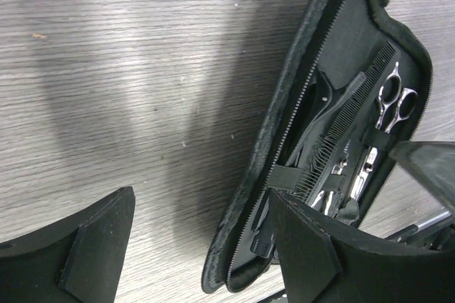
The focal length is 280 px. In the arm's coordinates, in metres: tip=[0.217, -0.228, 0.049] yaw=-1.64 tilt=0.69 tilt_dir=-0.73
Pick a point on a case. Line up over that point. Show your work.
Case: pixel (358, 62)
Going straight down, the gripper lands at: (174, 170)
Error right in the image ≈ 0.141 m
Error up in the image ≈ 0.064 m
Image right, in the arm's axes = (cos(yaw), sin(yaw)) = (cos(-1.64), sin(-1.64)) = (-0.069, -0.998)
Image up, in the arm's axes = (-sin(yaw), cos(yaw)) = (0.998, -0.069)
Move = error right * image right + error up * image up = 0.141 * (-0.069, -0.998) + 0.064 * (0.998, -0.069) = (0.054, -0.145) m
Target = tip + move = (0.217, -0.228) + (0.054, -0.145) = (0.271, -0.373) m
Distance to move = sqrt(0.054^2 + (-0.145)^2) = 0.155 m
Lined up before moving (within 0.02 m)? 0.155 >= 0.02, so no
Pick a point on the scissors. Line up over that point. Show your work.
Scissors: pixel (402, 92)
Going straight down, the gripper lands at: (174, 170)
Error right in the image ≈ 0.201 m
Error up in the image ≈ 0.040 m
Image right, in the arm's axes = (cos(yaw), sin(yaw)) = (cos(-1.64), sin(-1.64)) = (-0.069, -0.998)
Image up, in the arm's axes = (-sin(yaw), cos(yaw)) = (0.998, -0.069)
Move = error right * image right + error up * image up = 0.201 * (-0.069, -0.998) + 0.040 * (0.998, -0.069) = (0.026, -0.203) m
Target = tip + move = (0.217, -0.228) + (0.026, -0.203) = (0.243, -0.431) m
Distance to move = sqrt(0.026^2 + (-0.203)^2) = 0.205 m
Lined up before moving (within 0.02 m)? 0.205 >= 0.02, so no
